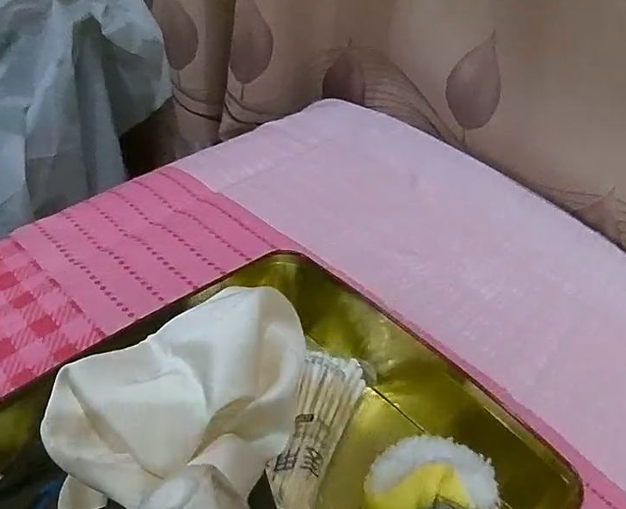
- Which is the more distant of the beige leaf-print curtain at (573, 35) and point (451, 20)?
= point (451, 20)
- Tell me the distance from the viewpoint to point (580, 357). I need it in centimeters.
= 29.2
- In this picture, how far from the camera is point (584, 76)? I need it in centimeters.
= 35.3
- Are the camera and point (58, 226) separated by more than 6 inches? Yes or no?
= yes
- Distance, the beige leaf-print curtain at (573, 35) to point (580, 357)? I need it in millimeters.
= 232
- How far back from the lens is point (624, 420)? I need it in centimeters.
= 25.9
